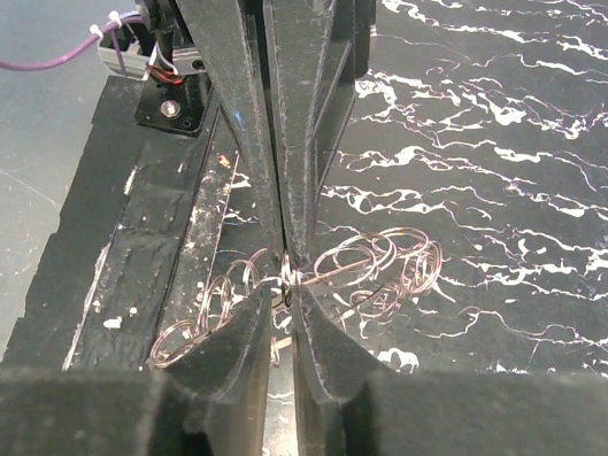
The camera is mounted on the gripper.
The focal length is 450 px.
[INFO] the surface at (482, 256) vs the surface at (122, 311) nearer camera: the surface at (122, 311)
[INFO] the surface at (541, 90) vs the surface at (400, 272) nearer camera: the surface at (400, 272)
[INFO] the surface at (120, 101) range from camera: 0.474 meters
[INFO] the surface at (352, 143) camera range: 0.490 meters
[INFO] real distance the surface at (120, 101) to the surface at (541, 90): 0.488 meters
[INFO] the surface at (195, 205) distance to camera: 0.445 meters
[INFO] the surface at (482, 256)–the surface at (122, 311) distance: 0.351 meters
